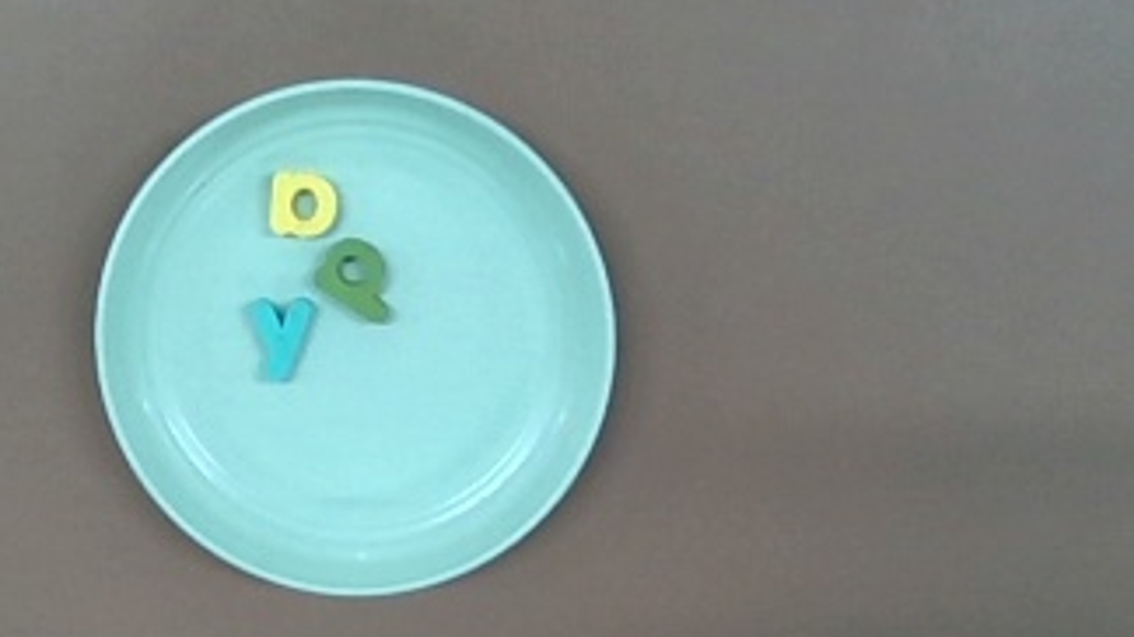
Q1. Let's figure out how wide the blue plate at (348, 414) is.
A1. Around 19.9 centimeters.

